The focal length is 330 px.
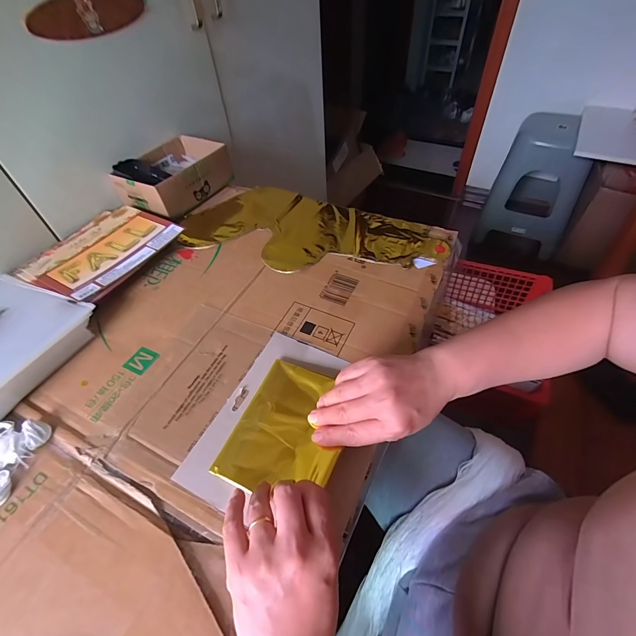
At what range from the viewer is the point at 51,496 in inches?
12.58

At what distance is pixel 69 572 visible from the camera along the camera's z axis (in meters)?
0.278

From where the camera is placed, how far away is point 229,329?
17.08 inches

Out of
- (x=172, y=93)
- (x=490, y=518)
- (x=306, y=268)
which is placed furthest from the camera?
(x=172, y=93)

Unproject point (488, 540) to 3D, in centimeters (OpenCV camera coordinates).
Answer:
(17.3, 22.5, 33.9)

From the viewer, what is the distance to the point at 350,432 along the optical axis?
298 mm

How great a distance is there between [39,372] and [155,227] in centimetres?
27.7

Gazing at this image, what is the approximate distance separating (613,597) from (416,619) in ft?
0.705

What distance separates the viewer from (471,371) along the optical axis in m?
0.319

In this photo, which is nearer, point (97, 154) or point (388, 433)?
point (388, 433)

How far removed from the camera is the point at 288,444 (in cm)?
33.4

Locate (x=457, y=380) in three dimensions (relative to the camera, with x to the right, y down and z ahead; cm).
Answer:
(13.1, 5.9, 31.5)

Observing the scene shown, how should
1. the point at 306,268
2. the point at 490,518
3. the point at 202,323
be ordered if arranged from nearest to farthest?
the point at 490,518 < the point at 202,323 < the point at 306,268

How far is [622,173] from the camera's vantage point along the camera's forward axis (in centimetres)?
148.1

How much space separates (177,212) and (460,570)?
656 mm

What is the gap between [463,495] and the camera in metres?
0.397

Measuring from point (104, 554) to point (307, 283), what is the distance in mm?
364

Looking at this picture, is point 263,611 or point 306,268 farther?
point 306,268

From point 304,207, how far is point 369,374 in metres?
0.391

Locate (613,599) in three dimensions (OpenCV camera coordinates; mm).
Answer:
(160, 153, 182)

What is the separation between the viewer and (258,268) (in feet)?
1.657

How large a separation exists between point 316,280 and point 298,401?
0.196 meters

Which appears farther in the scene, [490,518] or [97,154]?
[97,154]
